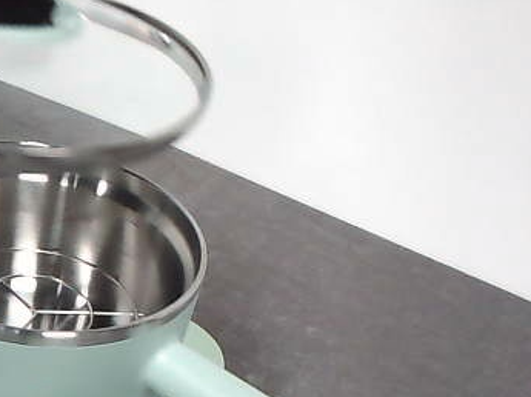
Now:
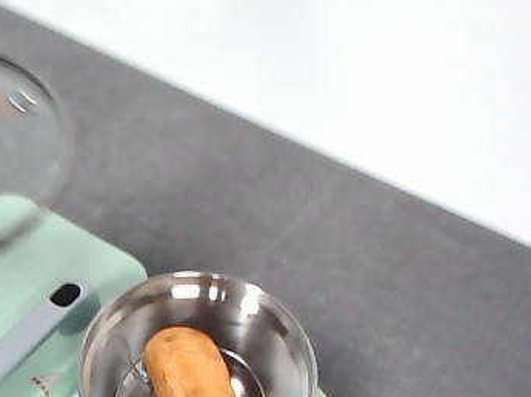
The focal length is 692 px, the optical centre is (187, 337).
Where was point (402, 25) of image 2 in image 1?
[282, 8]
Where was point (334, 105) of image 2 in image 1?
[212, 103]
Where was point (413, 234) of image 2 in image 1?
[298, 230]
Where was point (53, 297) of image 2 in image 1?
out of view
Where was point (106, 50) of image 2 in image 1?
out of view
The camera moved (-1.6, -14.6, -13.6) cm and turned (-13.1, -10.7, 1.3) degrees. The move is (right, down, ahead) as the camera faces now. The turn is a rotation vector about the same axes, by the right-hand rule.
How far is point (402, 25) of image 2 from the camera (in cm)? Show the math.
In image 1: (282, 8)
Lens distortion: small
Corrected for the turn = (282, 8) rotated by (13.1, 10.7, -1.3) degrees = (435, -242)
Disparity in y = -242 − 25 = -267 px
Pixels from centre = -242 − 337 = -579 px
Depth = (focal length × move down − pixels from centre × move ahead) ÷ disparity = (692 × (-14.6) − (-579) × (-13.6)) ÷ (-267) = (-10103.2 − 7874.4) ÷ (-267) = -17977.6 ÷ (-267) = 67.3 cm
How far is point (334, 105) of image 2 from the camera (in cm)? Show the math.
In image 1: (212, 103)
Lens distortion: small
Corrected for the turn = (212, 103) rotated by (13.1, 10.7, -1.3) degrees = (347, -104)
Disparity in y = -104 − 105 = -209 px
Pixels from centre = -104 − 337 = -441 px
Depth = (focal length × move down − pixels from centre × move ahead) ÷ disparity = (692 × (-14.6) − (-441) × (-13.6)) ÷ (-209) = (-10103.2 − 5997.6) ÷ (-209) = -16100.8 ÷ (-209) = 77.0 cm
